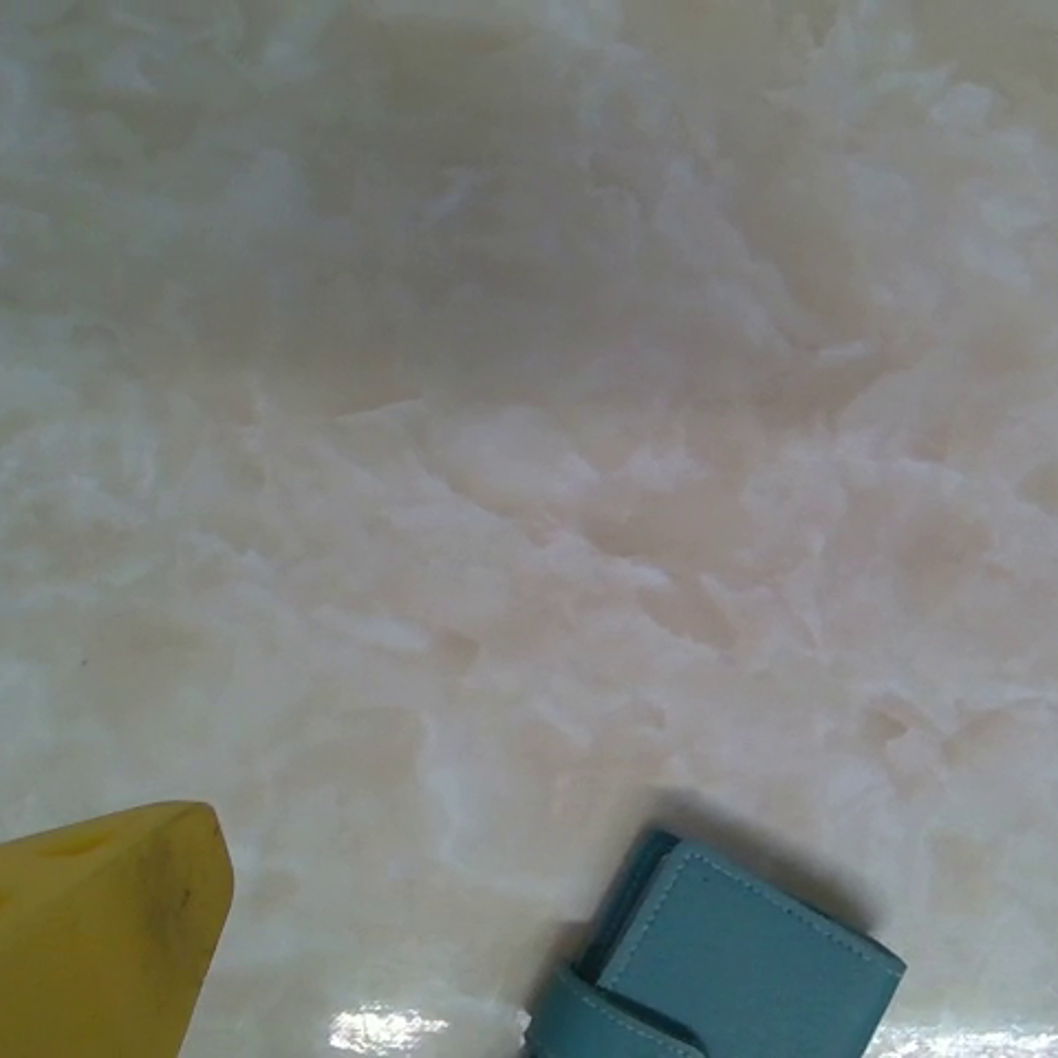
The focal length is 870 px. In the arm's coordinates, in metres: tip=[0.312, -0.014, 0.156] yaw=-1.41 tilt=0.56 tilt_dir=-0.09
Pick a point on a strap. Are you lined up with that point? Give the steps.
Strap: at (576, 1023)
Going straight down, the gripper lands at: (578, 707)
Gap right in the image ~ -0.001 m
Gap up in the image ~ -0.074 m
Image right, in the arm's axes = (cos(yaw), sin(yaw)) = (cos(-1.41), sin(-1.41)) = (0.160, -0.987)
Image up, in the arm's axes = (-sin(yaw), cos(yaw)) = (0.987, 0.160)
Move = gap right * image right + gap up * image up = -0.001 * (0.160, -0.987) + (-0.074) * (0.987, 0.160) = (-0.073, -0.011) m
Target = tip + move = (0.312, -0.014) + (-0.073, -0.011) = (0.239, -0.025) m
Distance to move = sqrt((-0.073)**2 + (-0.011)**2) = 0.074 m
Lined up (within 0.02 m)? 0.074 >= 0.02, so no
